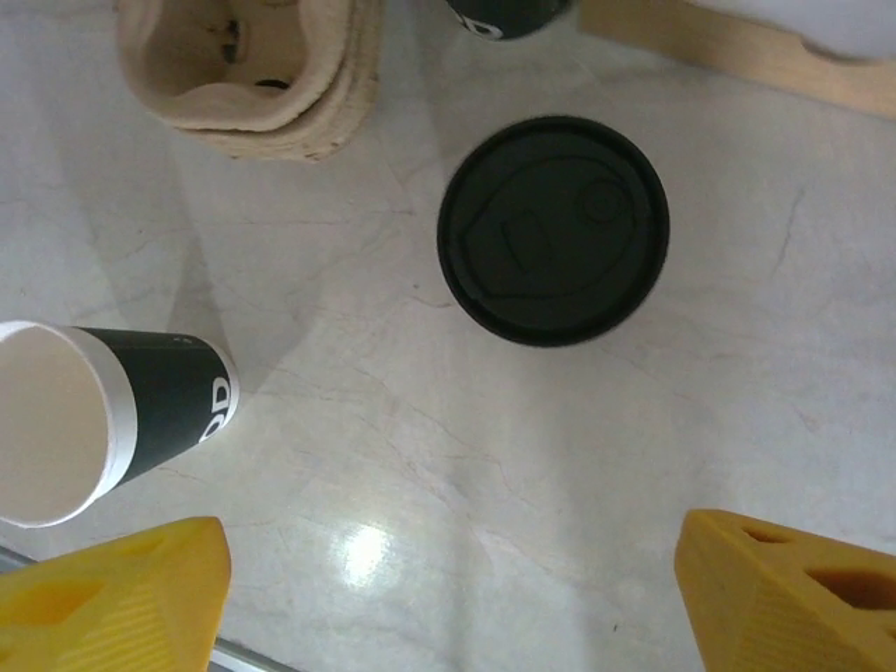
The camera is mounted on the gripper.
If the gripper heads right from where it is now, is it moving toward the cup at [101, 405]? No
In reach or out of reach: with a 6 cm straight-line reach from the fingertips, is the black lid at [555, 213] within reach? No
Is it true that advancing the gripper 28 cm would make its fingertips overshoot the cup at [101, 405]? Yes
Assuming the cup at [101, 405] stays put, should the black lid at [555, 213] be carried down or up in the picture to reach it? Down
